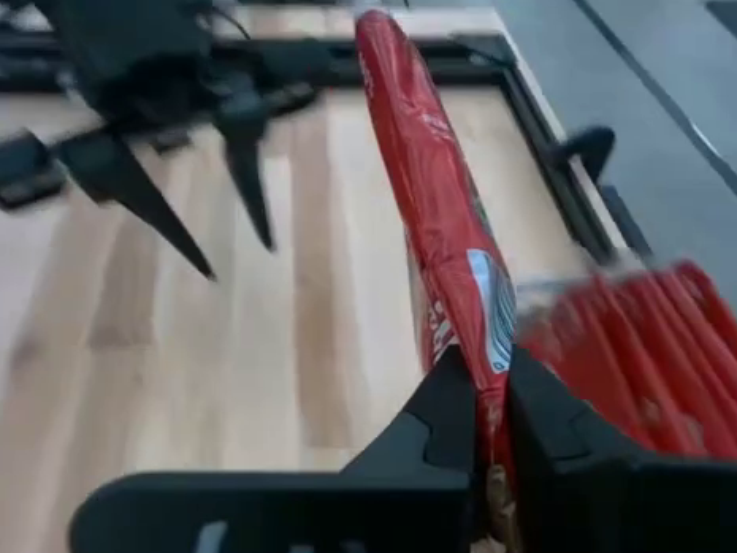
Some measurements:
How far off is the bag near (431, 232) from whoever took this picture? 10.4 centimetres
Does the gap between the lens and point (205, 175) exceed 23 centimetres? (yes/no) yes
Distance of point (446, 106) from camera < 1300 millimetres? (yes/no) yes
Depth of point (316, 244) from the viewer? 39.9 centimetres
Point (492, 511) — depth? 8.1 centimetres
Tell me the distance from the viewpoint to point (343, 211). 42.1 centimetres
